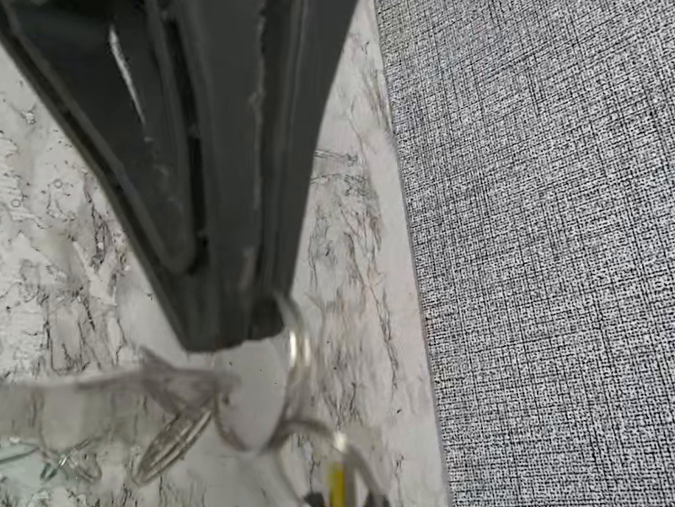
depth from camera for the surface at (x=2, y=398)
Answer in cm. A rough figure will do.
34 cm.
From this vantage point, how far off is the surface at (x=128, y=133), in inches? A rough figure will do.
4 in.
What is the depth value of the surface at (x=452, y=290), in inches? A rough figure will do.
28 in.
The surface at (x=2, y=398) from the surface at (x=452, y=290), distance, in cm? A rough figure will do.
50 cm.
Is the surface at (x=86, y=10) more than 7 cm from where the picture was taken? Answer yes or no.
Yes.
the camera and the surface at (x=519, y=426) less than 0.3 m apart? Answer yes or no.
No.
